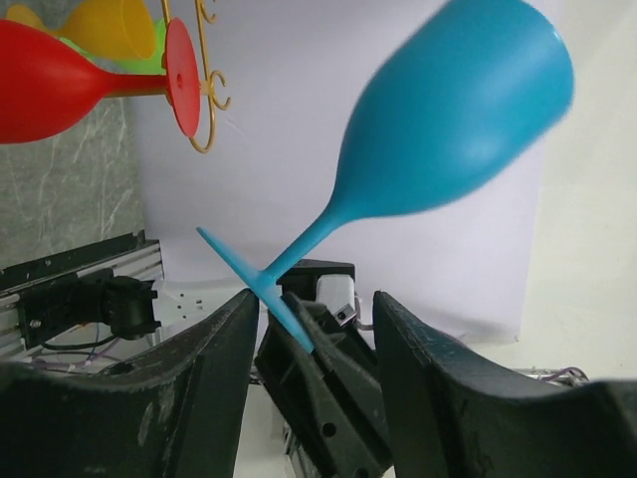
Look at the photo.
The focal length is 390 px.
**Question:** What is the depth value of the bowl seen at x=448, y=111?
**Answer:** The depth is 15.1cm.

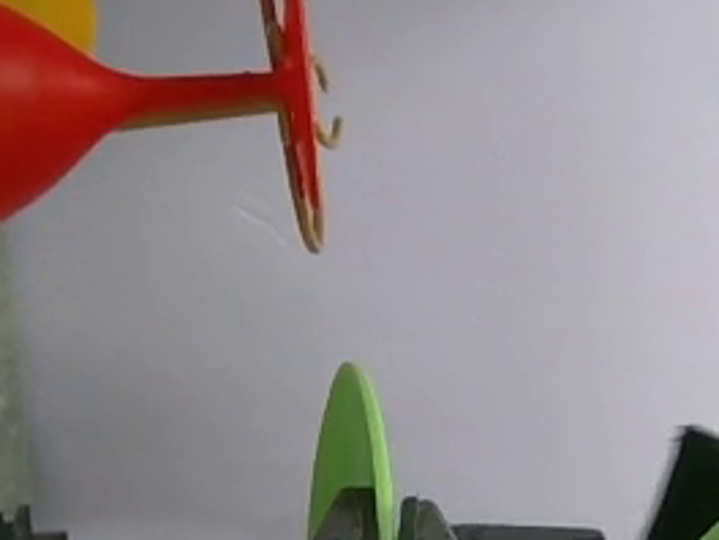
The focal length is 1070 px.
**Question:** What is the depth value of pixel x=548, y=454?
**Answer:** The depth is 86.6cm.

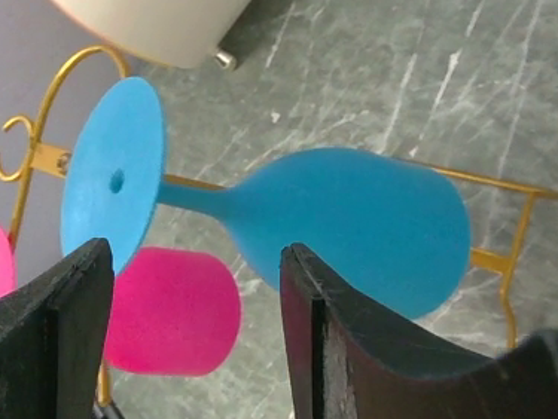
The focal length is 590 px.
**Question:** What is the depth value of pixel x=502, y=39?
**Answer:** The depth is 47.2cm.

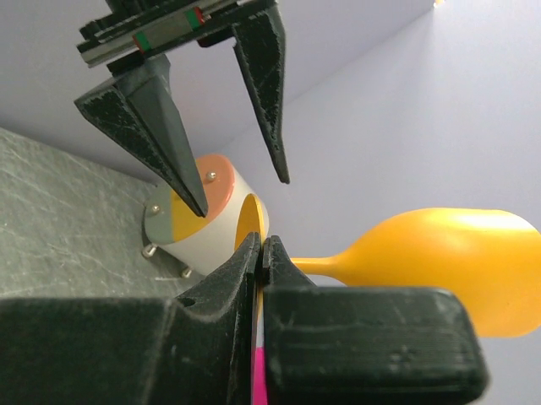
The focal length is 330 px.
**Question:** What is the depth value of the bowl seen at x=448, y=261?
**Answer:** The depth is 17.4cm.

